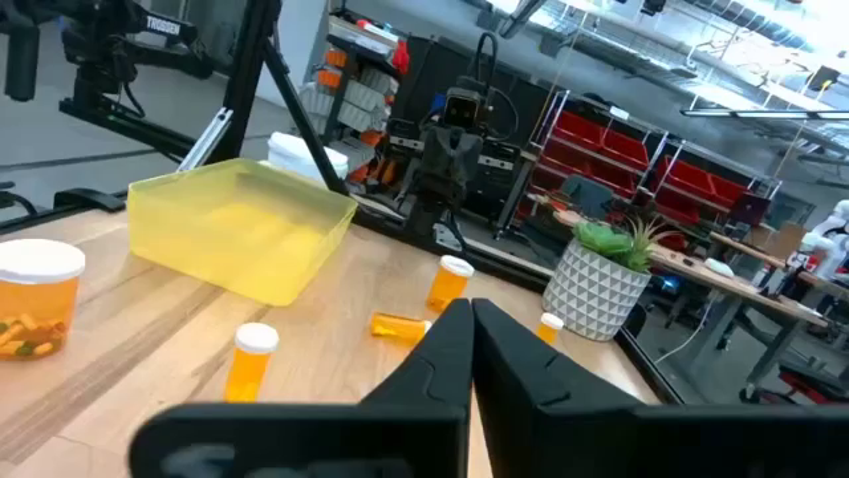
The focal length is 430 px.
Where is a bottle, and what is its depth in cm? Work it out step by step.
Pixel: (258, 339)
Endpoints: (233, 360), (266, 366)
Size in pixels = √((266 - 233)² + (366 - 360)²) = 34 px
Actual size ≈ 2.1 cm
Depth = focal length · actual size / size in pixels = 430 · 2.1 / 34 = 26.6 cm
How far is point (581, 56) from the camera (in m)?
4.805
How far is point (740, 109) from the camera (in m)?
4.530
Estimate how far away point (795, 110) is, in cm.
430.7
